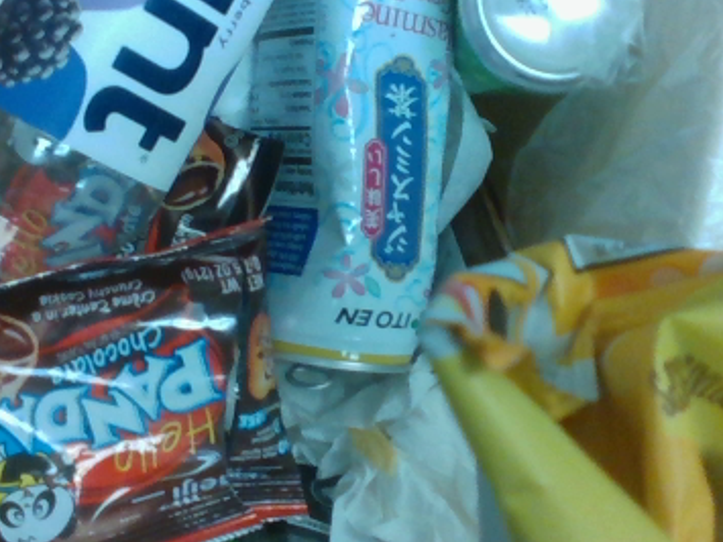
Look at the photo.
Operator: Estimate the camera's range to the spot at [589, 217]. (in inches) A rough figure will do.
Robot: approximately 15 in
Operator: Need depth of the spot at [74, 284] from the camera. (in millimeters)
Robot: approximately 346 mm
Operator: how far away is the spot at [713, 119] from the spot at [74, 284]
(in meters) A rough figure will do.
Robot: approximately 0.18 m
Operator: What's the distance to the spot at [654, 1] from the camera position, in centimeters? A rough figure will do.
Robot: approximately 35 cm
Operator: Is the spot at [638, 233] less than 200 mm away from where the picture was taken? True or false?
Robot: false
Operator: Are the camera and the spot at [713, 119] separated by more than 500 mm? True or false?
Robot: false
